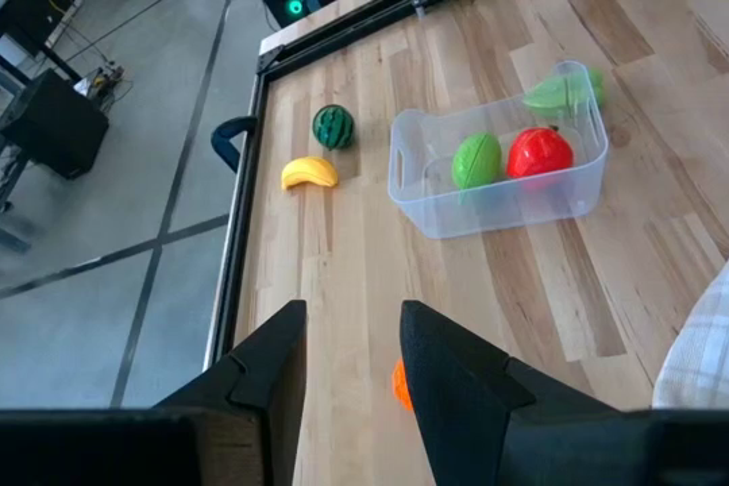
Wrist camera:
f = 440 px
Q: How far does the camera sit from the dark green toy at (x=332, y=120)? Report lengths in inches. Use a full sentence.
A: The dark green toy at (x=332, y=120) lies at roughly 24.0 in from the camera.
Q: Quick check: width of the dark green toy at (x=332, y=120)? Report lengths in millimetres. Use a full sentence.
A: Measured across, the dark green toy at (x=332, y=120) comes to 57 mm.
